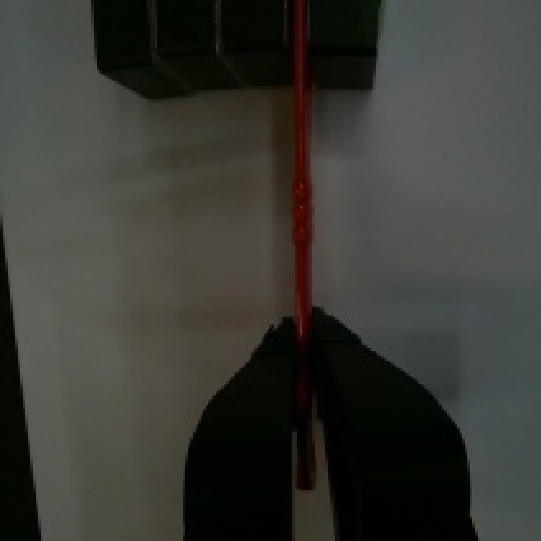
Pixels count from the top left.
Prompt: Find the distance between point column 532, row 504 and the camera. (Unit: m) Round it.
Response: 0.14 m

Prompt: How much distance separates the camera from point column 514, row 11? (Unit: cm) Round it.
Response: 13 cm

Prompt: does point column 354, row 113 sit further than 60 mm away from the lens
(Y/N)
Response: Y

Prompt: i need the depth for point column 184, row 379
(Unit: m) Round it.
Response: 0.17 m

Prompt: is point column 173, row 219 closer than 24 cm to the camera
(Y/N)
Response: Y

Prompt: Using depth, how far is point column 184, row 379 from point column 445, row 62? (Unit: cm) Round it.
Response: 14 cm

